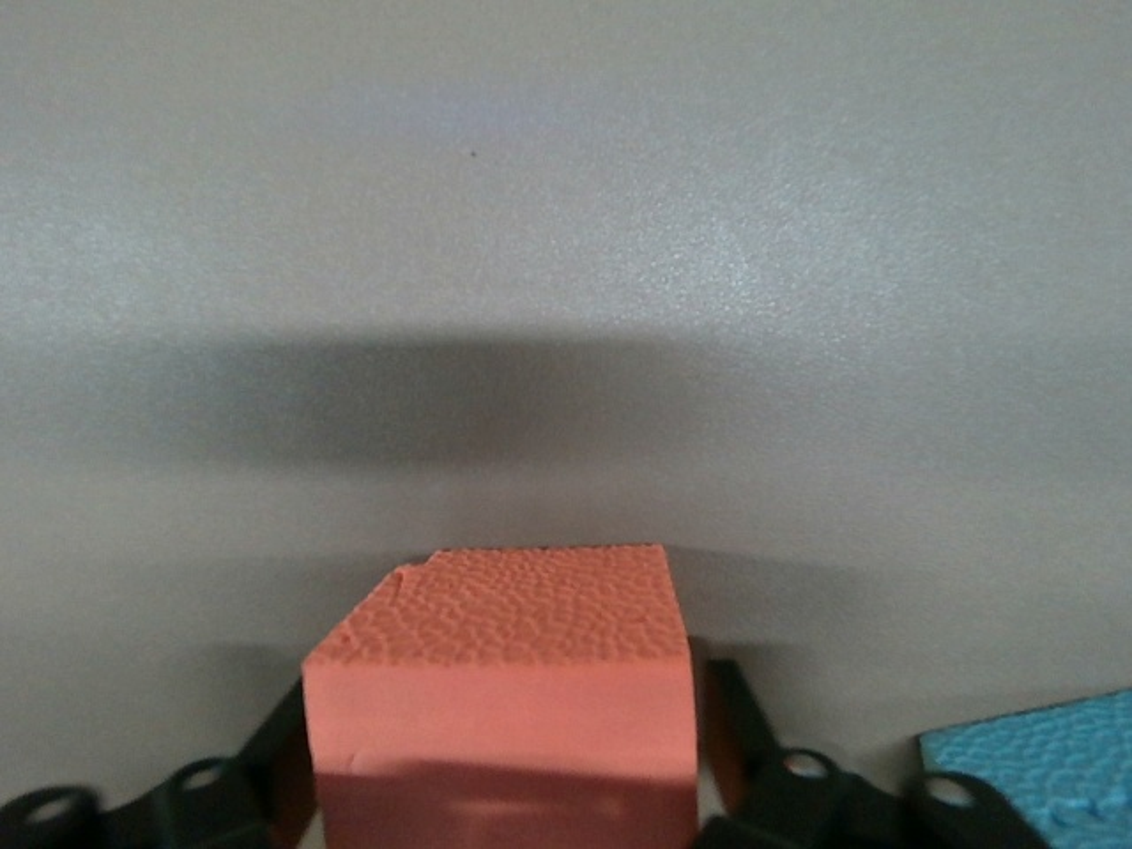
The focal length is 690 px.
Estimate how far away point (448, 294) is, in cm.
14.6
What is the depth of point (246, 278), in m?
0.148
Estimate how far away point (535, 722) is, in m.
0.097
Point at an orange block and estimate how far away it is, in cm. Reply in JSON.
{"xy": [501, 699], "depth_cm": 9.7}
